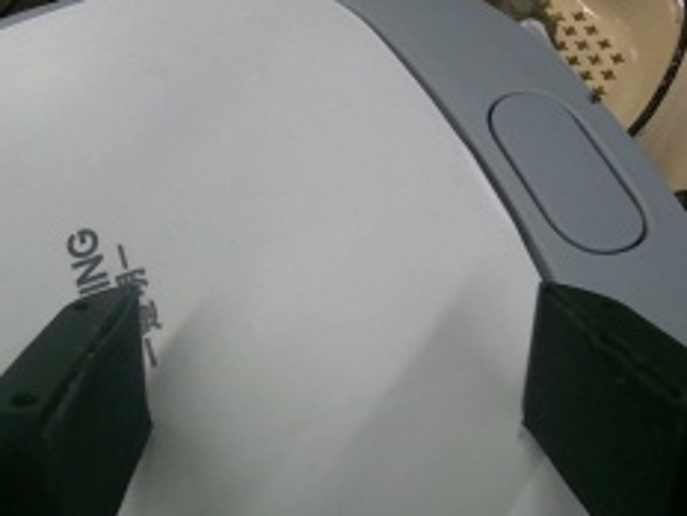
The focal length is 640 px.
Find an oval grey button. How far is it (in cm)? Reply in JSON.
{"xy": [567, 167], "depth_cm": 12.9}
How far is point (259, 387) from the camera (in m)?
0.092
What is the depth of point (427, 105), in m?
0.134
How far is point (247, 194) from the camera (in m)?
0.107
